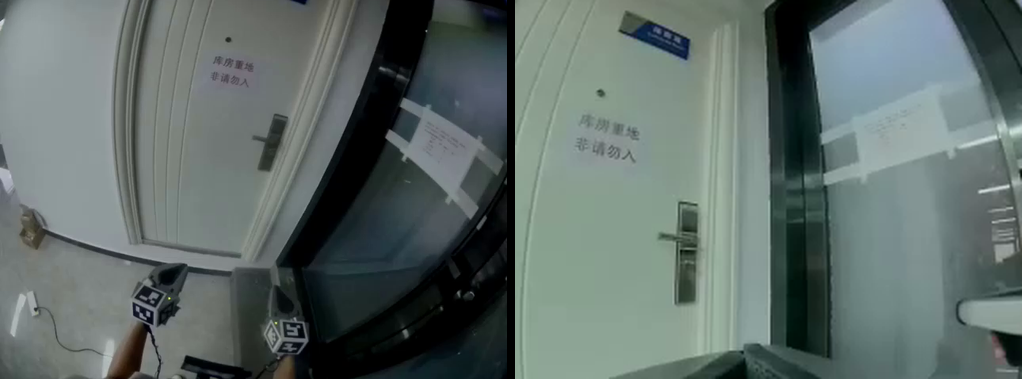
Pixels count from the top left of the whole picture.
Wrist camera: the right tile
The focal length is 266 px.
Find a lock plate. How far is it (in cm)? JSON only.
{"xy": [685, 254], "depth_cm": 86.8}
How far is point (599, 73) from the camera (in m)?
0.749
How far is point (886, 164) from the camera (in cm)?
89.8
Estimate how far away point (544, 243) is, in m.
0.601
